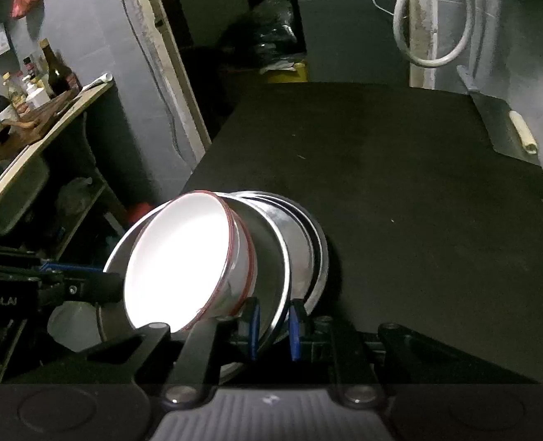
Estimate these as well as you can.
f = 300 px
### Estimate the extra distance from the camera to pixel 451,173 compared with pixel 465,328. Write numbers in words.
five inches

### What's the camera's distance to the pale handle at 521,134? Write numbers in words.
thirteen inches

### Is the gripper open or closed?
The gripper looks open, with a gap between its two black fingertips.

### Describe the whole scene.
A black gripper reaches over a dark table toward a tilted stack of shiny metal dishes and white bowls with red rims. On the left is a cluttered shelf with bottles against a grey wall. A looped white hose hangs at the back, and a tool with a pale handle lies at the right edge.

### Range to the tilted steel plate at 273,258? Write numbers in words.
six inches

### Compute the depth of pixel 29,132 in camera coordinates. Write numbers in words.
twenty-eight inches

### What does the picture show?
It shows a black gripper near tilted metal dishes and red-rimmed white bowls on a dark table.

